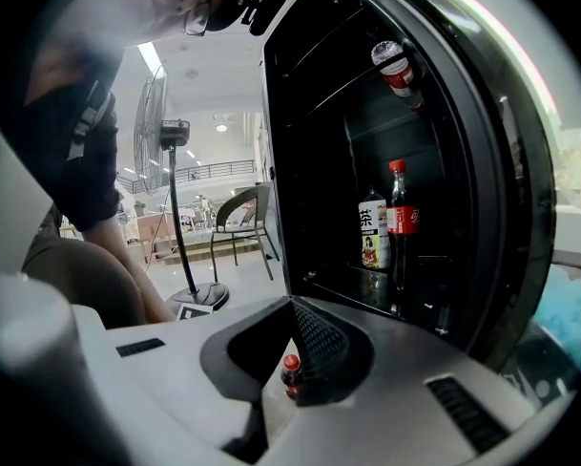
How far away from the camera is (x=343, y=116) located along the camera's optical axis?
430mm

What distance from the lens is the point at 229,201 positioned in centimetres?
88.8

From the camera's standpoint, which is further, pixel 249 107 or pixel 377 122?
pixel 249 107

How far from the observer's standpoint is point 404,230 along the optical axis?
0.676 ft

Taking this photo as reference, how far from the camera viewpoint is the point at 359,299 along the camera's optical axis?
0.255 m

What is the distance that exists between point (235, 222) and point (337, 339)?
7.793 ft

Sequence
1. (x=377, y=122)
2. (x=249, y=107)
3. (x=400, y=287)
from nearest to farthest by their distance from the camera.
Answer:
1. (x=400, y=287)
2. (x=377, y=122)
3. (x=249, y=107)

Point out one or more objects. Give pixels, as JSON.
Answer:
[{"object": "bottle", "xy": [291, 372]}]

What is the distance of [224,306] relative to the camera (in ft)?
2.288

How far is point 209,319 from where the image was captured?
0.072 m

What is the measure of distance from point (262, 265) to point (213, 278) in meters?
0.455

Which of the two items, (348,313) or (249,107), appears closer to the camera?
(348,313)

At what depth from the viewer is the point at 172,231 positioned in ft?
6.803

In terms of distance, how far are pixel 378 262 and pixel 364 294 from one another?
0.116m

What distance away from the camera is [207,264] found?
1.545 metres

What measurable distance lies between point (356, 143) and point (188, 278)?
1089 mm

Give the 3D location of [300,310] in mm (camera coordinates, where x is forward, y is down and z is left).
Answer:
(96, 56, -7)

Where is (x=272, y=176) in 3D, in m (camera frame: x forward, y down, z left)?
(0.331, -0.136, 0.044)
